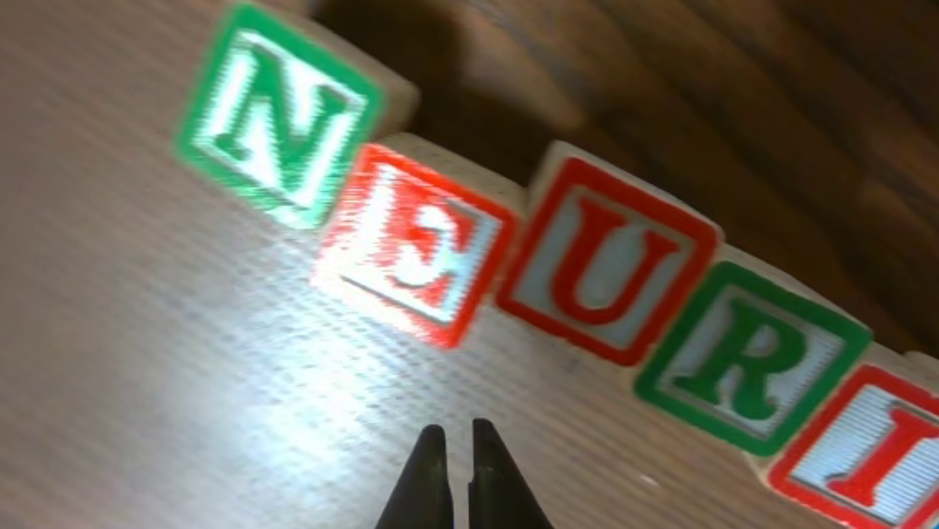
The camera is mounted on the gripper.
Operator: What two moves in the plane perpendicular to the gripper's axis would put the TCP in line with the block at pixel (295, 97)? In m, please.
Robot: left by 0.024, up by 0.060
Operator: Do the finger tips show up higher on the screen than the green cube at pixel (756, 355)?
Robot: no
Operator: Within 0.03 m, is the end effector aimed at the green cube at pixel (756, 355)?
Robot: no
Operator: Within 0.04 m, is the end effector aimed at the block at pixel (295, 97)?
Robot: no
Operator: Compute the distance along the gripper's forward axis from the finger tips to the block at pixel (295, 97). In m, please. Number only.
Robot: 0.021
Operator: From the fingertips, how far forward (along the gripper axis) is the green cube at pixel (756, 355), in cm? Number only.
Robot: 0.6
